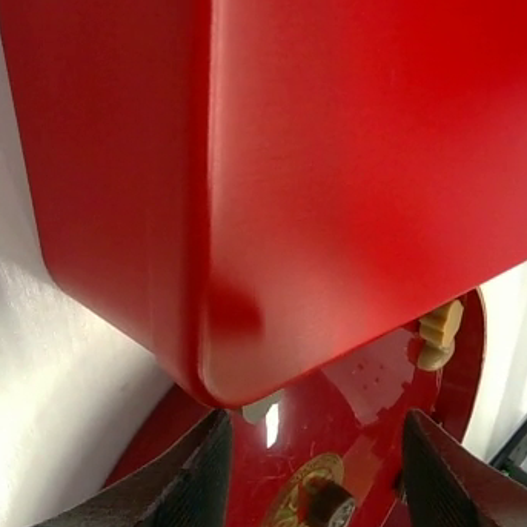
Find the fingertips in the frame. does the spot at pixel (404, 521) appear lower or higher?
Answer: lower
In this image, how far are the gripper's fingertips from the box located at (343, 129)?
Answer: about 7.0 cm
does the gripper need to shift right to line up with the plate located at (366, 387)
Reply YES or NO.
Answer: YES
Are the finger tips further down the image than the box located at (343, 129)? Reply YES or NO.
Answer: YES
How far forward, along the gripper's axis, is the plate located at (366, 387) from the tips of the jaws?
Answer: about 10.9 cm
